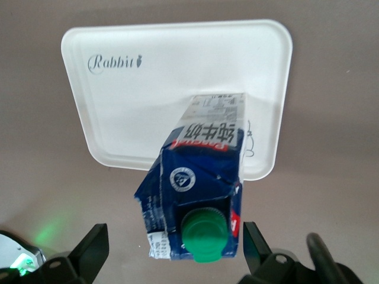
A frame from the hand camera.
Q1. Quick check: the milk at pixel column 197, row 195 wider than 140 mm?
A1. Nope.

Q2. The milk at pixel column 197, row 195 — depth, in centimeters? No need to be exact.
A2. 15 cm.

